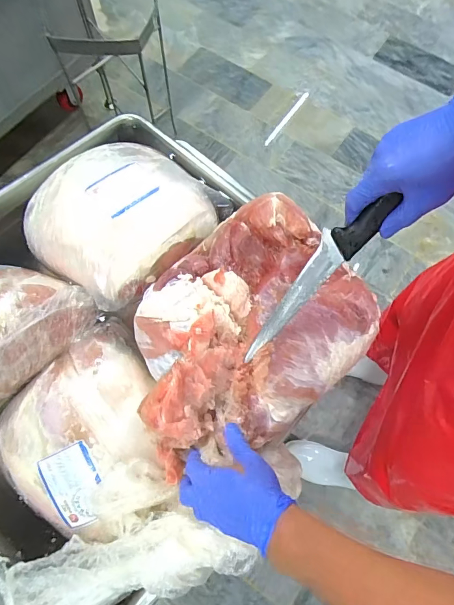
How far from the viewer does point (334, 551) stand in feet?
1.06

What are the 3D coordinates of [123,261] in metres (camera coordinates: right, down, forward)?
(-0.162, -0.065, 0.591)

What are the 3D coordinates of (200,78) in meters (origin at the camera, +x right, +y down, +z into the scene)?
(-0.116, -0.983, 1.648)

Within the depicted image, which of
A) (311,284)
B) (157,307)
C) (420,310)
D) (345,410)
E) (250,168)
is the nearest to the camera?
(311,284)

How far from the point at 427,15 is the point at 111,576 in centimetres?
240.0

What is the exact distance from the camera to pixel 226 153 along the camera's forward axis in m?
1.49

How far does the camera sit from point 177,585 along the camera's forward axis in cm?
43.9

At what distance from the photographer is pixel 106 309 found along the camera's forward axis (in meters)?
0.62

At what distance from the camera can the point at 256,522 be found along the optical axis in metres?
0.37

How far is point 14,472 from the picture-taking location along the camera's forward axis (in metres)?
0.53

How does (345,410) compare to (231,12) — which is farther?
(231,12)

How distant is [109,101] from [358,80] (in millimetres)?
1075

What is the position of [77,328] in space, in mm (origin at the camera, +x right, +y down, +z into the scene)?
(-240, 42, 601)

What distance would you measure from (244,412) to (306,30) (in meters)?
1.91

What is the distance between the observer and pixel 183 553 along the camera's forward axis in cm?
44.7

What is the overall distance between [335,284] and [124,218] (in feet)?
1.14

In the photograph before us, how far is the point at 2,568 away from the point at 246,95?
1.72 m

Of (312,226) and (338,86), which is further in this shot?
(338,86)

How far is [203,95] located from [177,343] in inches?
58.15

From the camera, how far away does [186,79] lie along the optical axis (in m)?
1.64

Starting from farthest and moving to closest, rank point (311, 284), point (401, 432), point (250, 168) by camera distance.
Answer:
point (250, 168) > point (401, 432) > point (311, 284)

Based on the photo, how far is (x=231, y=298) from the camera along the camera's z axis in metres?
0.51

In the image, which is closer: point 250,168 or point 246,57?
point 250,168
